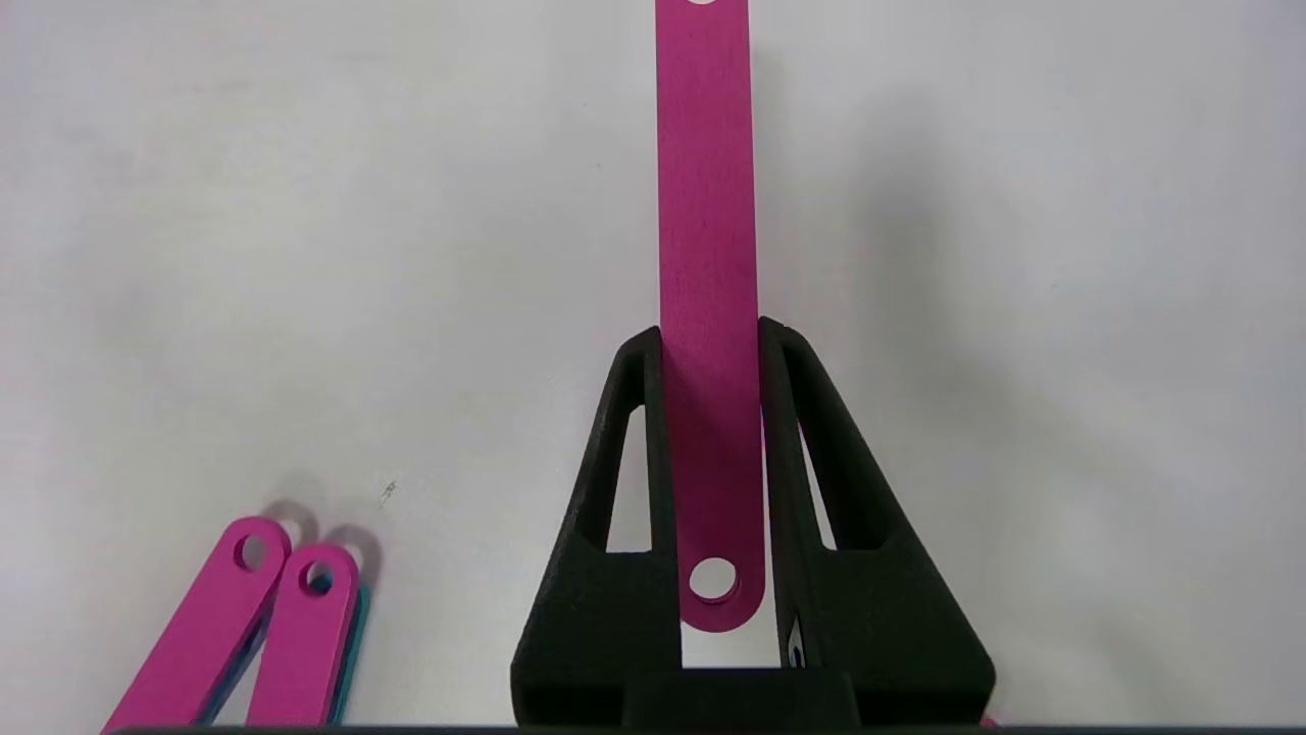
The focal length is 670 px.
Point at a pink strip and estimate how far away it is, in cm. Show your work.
Pixel: (705, 93)
Edge pixels: (661, 316), (757, 313)
Size in pixels = sqrt((757 - 661)**2 + (316 - 313)**2) = 96 px
Real size ~ 1.8 cm
Depth = focal length * real size / size in pixels = 670 * 1.8 / 96 = 12.6 cm
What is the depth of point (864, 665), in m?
0.071
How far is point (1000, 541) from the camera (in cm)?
16.8
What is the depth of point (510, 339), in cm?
19.0
